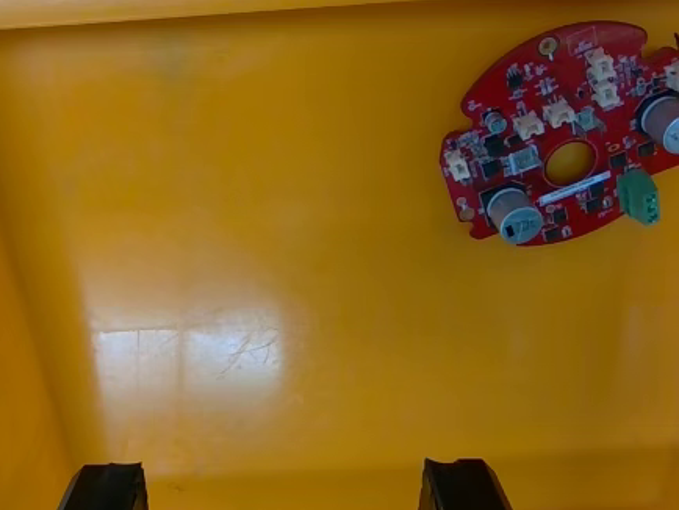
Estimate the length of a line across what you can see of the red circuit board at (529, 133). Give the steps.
Real size ≈ 7.0 cm
Edge pixels: (451, 133), (643, 133)
Apparent size = 643 - 451 = 192 px
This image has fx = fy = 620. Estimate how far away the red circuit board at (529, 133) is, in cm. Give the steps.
Depth = focal length × real size / apparent size = 620 × 7.0 / 192 = 22.6 cm
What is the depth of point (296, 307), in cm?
26.4
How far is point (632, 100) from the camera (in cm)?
21.6
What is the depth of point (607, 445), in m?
0.300
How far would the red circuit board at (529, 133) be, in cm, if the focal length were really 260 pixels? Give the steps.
Depth = focal length × real size / apparent size = 260 × 7.0 / 192 = 9.5 cm
